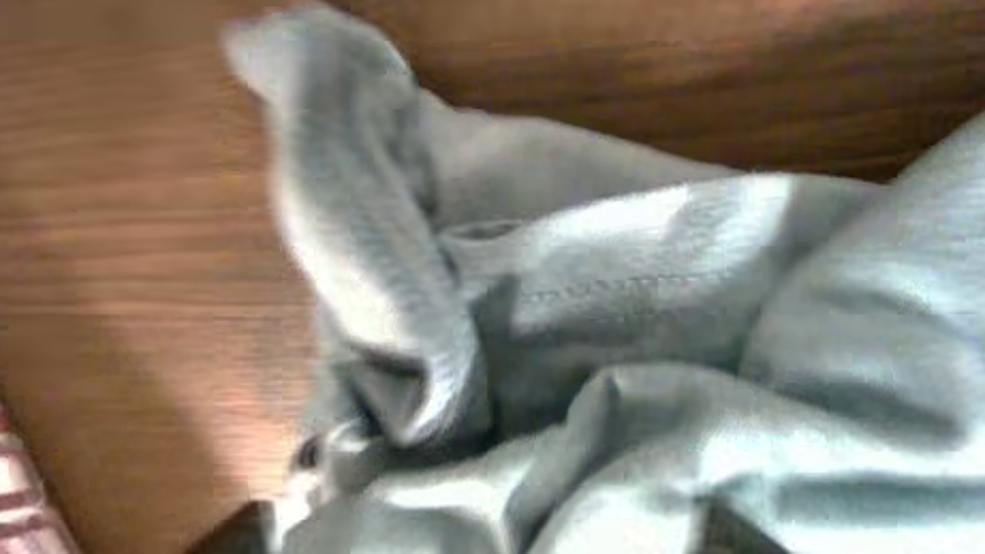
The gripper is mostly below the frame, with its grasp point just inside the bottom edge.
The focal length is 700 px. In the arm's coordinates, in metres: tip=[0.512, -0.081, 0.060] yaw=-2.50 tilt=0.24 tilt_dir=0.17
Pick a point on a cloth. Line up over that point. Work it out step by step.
Cloth: at (646, 339)
Where the gripper would land: (504, 469)
Error right in the picture: about 0.021 m
Error up in the picture: about 0.018 m
Picture right, in the arm's axes = (cos(yaw), sin(yaw)) = (cos(-2.50), sin(-2.50)) = (-0.801, -0.598)
Picture up, in the arm's axes = (-sin(yaw), cos(yaw)) = (0.598, -0.801)
Move = error right * picture right + error up * picture up = 0.021 * (-0.801, -0.598) + 0.018 * (0.598, -0.801) = (-0.006, -0.027) m
New position = tip + move = (0.512, -0.081) + (-0.006, -0.027) = (0.506, -0.108) m
Distance to move = sqrt((-0.006)^2 + (-0.027)^2) = 0.028 m
Lined up already (within 0.02 m)? 0.028 >= 0.02, so no
